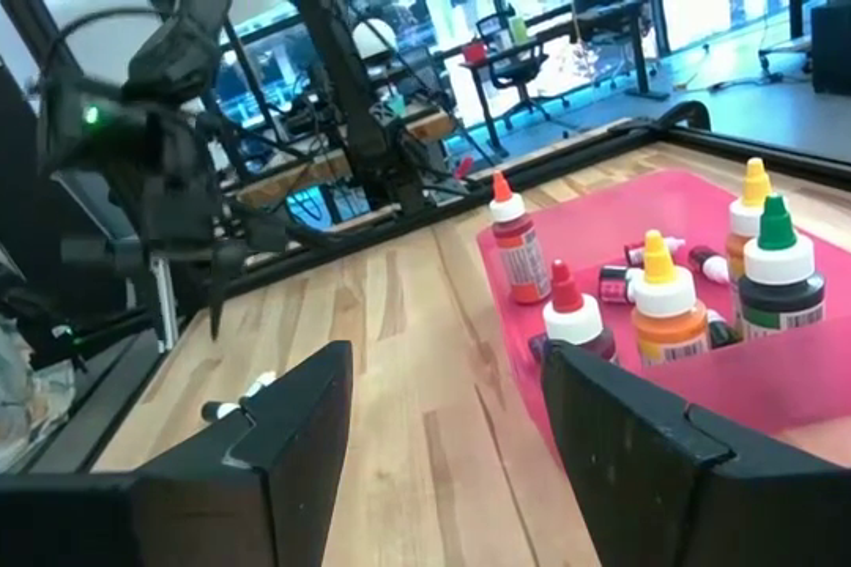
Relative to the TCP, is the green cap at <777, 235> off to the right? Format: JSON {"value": true}
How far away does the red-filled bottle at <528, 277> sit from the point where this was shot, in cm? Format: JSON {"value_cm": 44.4}
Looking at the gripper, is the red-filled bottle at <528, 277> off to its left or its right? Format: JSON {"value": "right"}
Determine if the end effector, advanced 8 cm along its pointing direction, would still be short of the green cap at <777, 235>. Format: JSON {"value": true}
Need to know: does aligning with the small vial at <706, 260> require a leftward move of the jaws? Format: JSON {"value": false}
